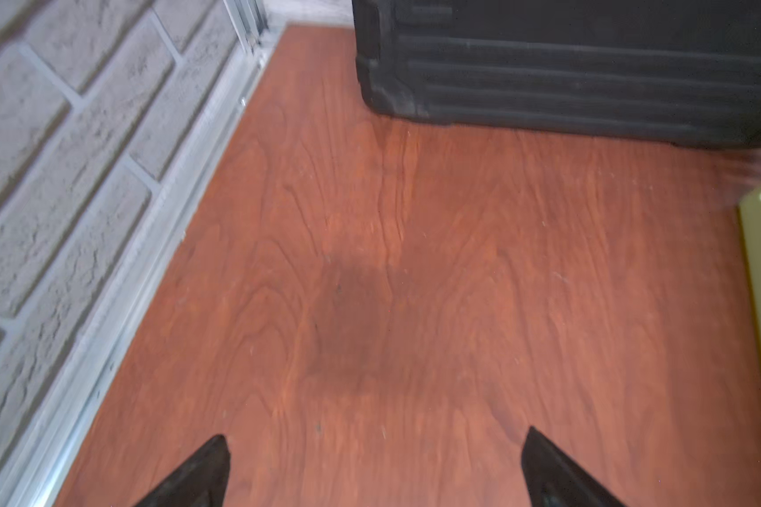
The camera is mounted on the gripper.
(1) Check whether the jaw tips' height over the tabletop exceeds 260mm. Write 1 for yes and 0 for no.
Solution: 0
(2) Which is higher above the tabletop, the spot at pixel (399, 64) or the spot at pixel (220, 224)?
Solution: the spot at pixel (399, 64)
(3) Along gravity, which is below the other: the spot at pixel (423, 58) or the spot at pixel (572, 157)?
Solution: the spot at pixel (572, 157)
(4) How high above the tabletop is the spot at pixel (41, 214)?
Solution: 48mm
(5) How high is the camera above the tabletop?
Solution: 218mm
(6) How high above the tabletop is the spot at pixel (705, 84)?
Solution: 56mm
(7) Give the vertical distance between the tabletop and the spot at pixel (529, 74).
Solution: 58mm
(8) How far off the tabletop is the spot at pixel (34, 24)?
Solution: 112mm
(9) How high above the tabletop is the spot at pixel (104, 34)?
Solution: 84mm
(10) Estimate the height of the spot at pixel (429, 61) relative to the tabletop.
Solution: 66mm
